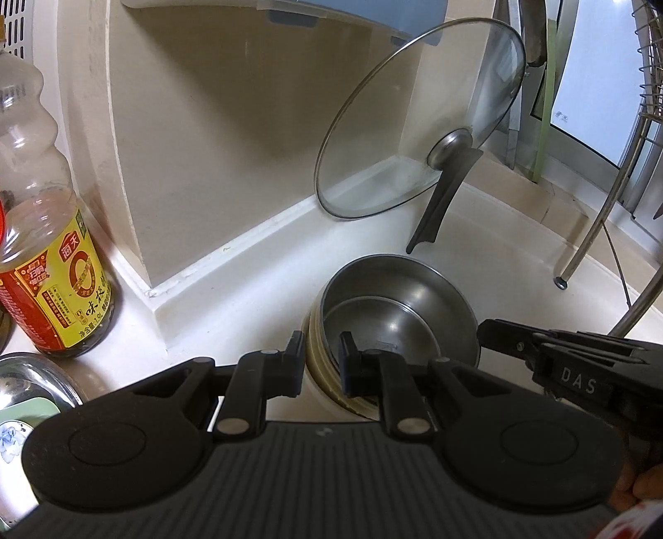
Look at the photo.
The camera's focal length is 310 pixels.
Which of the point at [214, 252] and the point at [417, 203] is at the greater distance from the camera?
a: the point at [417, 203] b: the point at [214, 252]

a

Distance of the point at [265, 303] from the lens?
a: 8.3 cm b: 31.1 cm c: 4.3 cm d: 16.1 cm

b

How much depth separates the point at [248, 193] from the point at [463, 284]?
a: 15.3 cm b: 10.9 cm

b

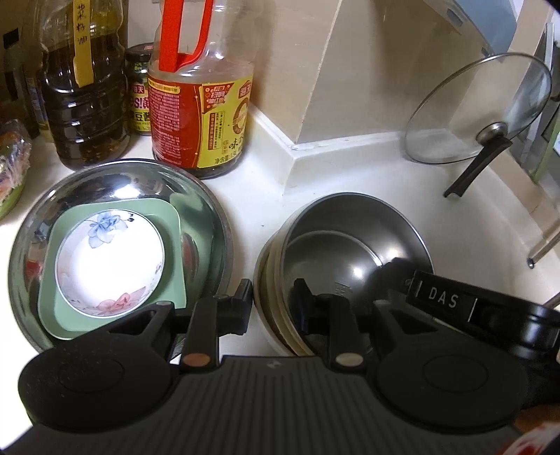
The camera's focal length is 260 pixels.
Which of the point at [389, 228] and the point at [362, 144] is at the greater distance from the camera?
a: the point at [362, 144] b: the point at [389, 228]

a

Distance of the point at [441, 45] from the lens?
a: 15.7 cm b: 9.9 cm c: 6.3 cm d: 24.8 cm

d

